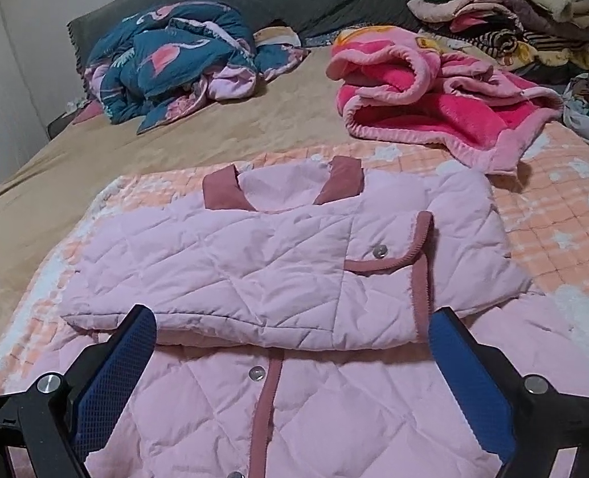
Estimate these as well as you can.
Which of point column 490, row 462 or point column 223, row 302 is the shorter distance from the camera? point column 490, row 462
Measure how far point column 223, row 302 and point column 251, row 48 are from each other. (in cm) 127.5
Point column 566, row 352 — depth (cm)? 20.5
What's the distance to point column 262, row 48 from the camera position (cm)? 128.3
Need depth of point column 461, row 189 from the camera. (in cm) 35.7
